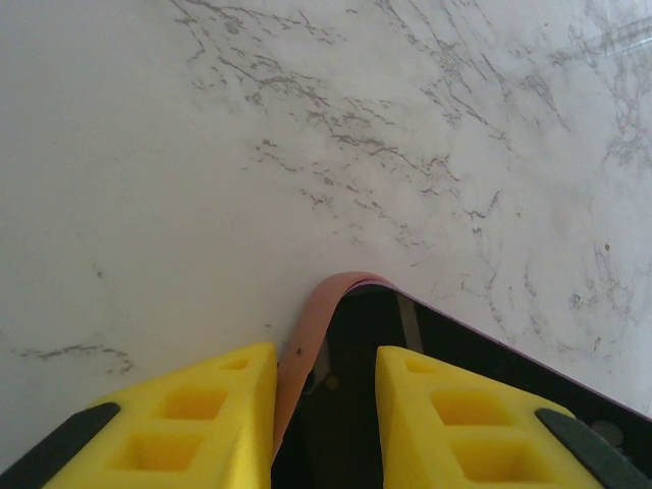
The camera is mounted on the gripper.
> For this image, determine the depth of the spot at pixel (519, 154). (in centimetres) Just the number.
19.1
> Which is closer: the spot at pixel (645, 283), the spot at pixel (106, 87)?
spot at pixel (106, 87)
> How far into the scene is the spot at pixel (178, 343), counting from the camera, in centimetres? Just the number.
8.5
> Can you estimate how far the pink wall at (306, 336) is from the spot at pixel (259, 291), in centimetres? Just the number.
1.7
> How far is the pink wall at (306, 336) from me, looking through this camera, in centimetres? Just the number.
10.3
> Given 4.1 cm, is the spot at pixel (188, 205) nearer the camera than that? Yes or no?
No
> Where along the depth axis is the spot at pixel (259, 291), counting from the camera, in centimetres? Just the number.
9.8
